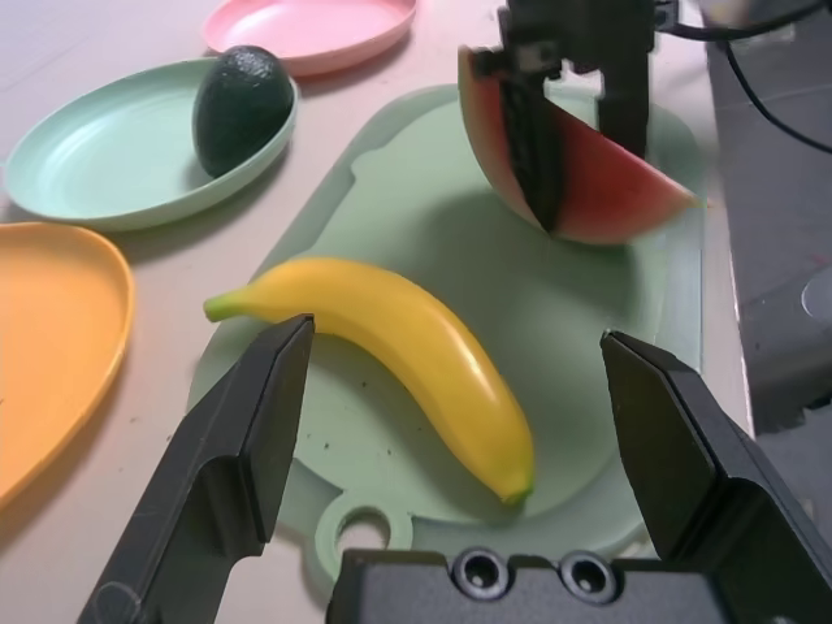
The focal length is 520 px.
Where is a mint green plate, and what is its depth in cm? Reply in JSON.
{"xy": [108, 163], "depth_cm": 34.2}
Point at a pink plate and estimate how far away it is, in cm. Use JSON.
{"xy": [316, 35], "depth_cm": 45.2}
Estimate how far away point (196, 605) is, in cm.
7.5
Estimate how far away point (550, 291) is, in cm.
23.2
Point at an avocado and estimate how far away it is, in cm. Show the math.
Pixel: (247, 96)
Edges: (195, 147), (280, 63)
Size in pixels = sqrt((280 - 195)^2 + (147 - 63)^2) = 120 px
Physical size ≈ 7.9 cm
Depth = focal length * physical size / size in pixels = 520 * 7.9 / 120 = 34.2 cm
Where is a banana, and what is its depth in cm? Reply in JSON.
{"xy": [365, 304], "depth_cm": 20.2}
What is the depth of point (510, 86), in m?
0.211
